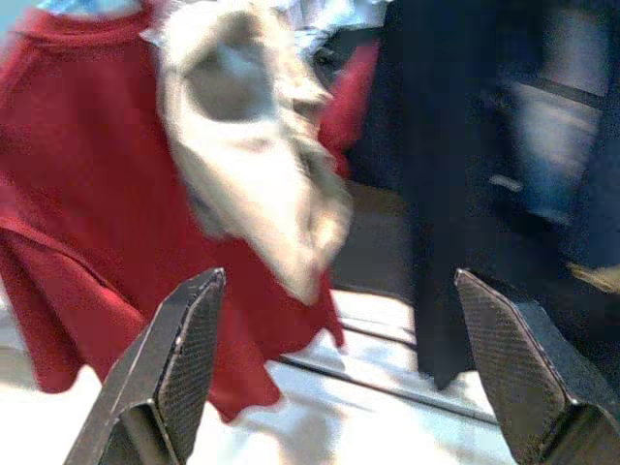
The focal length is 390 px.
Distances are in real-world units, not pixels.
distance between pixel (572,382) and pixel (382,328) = 90.6 centimetres
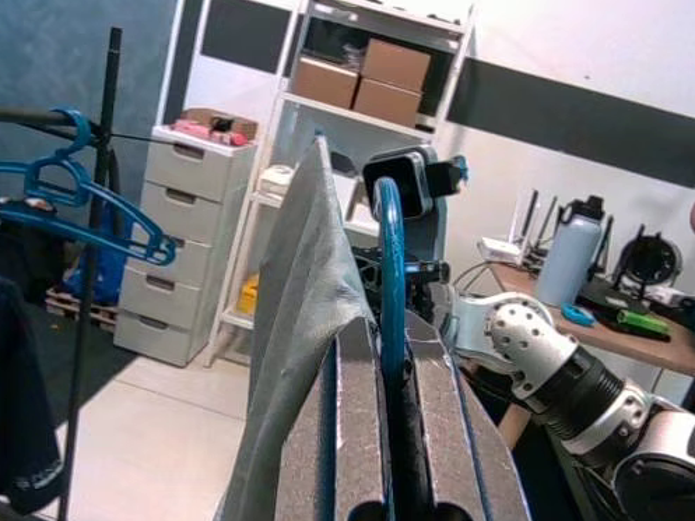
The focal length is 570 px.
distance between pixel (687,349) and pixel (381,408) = 119.3 centimetres
